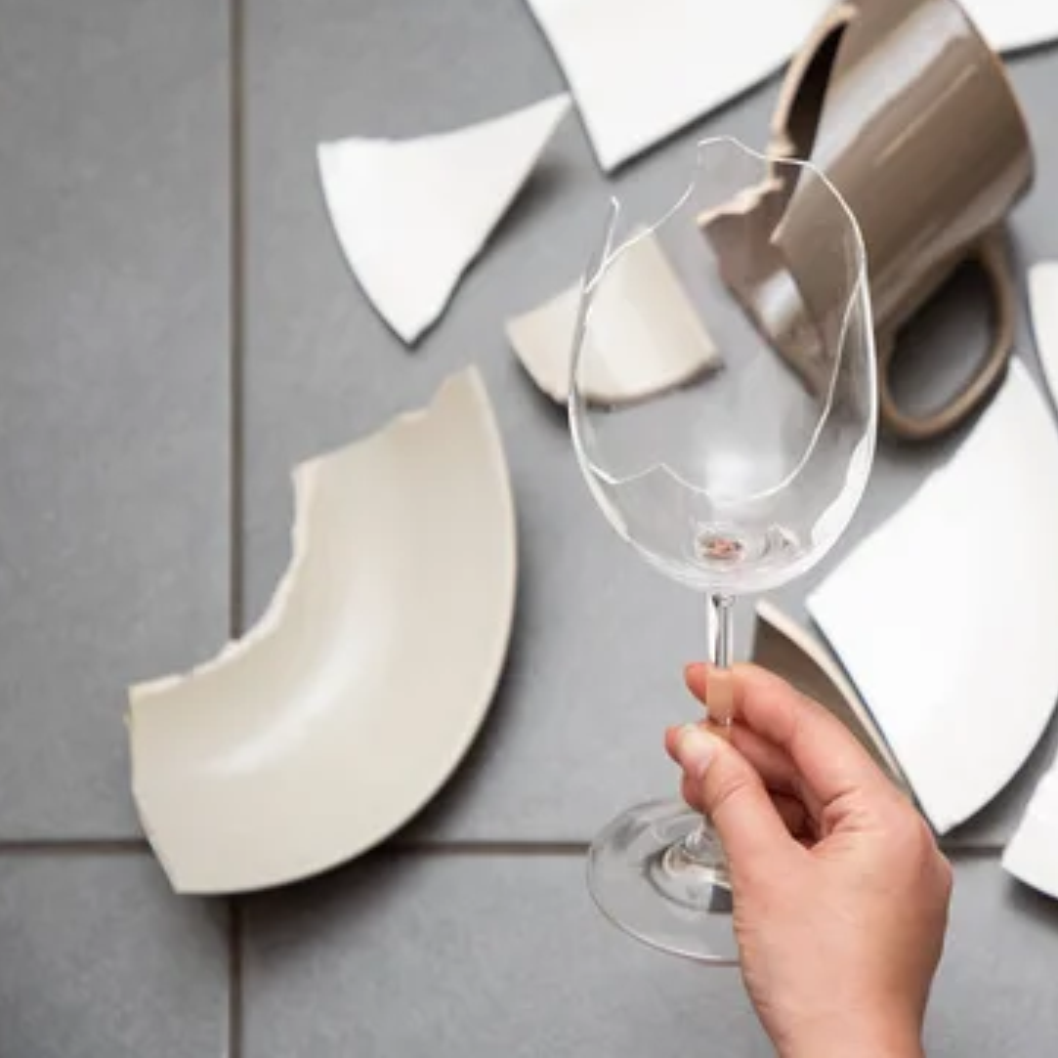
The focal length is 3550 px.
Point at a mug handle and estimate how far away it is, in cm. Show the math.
Position in the image: (986, 370)
Endpoints: (909, 441), (1006, 241)
Span in pixels = √((1006 − 909)² + (441 − 241)²) = 222 px
True span ≈ 6.0 cm
Depth = focal length × true span ÷ span in pixels = 3550 × 6.0 ÷ 222 = 95.9 cm
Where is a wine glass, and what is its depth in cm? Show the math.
Position in the image: (722, 449)
Endpoints: (663, 948), (751, 156)
Span in pixels = √((751 − 663)² + (948 − 156)²) = 797 px
True span ≈ 19.5 cm
Depth = focal length × true span ÷ span in pixels = 3550 × 19.5 ÷ 797 = 86.9 cm
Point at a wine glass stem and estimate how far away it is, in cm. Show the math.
Position in the image: (716, 719)
Endpoints: (707, 868), (725, 593)
Span in pixels = √((725 − 707)² + (868 − 593)²) = 276 px
True span ≈ 6.9 cm
Depth = focal length × true span ÷ span in pixels = 3550 × 6.9 ÷ 276 = 88.8 cm
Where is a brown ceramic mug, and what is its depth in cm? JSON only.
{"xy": [912, 156], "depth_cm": 93.5}
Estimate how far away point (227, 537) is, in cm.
98.1
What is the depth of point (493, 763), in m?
0.972
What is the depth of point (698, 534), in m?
0.842
